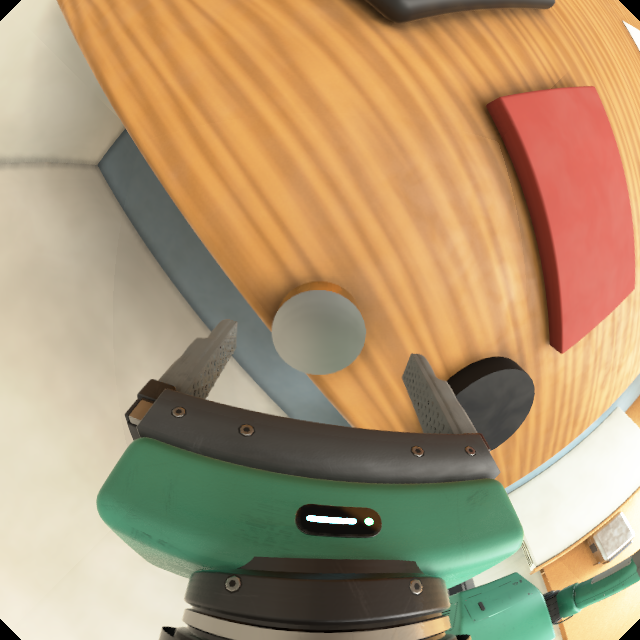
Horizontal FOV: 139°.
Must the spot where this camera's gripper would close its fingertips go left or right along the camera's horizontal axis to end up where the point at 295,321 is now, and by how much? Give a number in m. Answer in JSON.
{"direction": "left", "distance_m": 0.020}

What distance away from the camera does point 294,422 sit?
7.3 centimetres

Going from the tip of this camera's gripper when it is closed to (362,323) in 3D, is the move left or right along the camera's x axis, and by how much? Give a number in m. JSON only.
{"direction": "right", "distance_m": 0.029}

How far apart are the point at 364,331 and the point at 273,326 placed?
0.067m

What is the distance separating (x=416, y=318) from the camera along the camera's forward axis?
214 millimetres

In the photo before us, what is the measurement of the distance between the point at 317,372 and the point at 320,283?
0.070 m

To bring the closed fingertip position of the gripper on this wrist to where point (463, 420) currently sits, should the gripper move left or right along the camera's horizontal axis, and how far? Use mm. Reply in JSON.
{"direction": "right", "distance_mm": 64}

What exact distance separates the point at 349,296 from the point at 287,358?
0.221 feet

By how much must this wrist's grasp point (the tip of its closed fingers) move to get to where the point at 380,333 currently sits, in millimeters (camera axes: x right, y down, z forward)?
(49, -8, 57)

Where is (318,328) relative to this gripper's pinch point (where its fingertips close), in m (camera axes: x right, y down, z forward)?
(-0.003, -0.014, 0.028)

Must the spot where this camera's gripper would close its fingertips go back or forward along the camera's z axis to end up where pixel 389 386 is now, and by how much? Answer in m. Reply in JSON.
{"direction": "forward", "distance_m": 0.078}

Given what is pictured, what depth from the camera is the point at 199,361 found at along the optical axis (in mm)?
111

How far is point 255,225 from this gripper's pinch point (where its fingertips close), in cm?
10.8

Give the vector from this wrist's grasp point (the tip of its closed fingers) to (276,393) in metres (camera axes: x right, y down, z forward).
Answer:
(-0.201, 0.316, 0.999)

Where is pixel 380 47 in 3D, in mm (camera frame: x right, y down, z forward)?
(48, -217, 125)

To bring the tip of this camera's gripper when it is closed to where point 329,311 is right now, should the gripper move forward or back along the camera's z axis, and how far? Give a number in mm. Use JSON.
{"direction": "forward", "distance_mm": 23}

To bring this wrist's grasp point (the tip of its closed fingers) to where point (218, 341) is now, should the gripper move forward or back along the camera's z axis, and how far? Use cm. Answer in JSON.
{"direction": "back", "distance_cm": 3.3}

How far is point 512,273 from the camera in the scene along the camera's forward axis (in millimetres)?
195

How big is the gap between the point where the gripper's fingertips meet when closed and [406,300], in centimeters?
9.0

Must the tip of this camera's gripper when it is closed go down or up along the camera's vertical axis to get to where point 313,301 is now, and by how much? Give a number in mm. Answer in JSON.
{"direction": "up", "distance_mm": 33}
